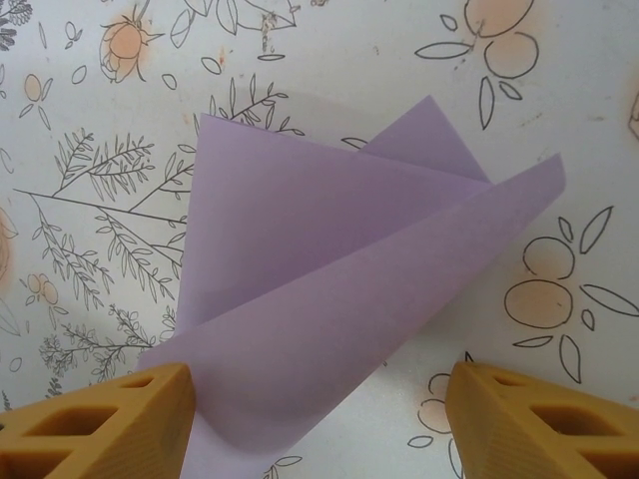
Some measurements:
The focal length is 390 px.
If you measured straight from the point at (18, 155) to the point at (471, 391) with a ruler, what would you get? roughly 6.9 in
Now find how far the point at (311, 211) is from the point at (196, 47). roughly 2.3 in
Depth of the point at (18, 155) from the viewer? roughly 5.9 in
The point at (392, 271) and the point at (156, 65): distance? roughly 3.6 in
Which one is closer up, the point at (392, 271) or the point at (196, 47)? the point at (392, 271)
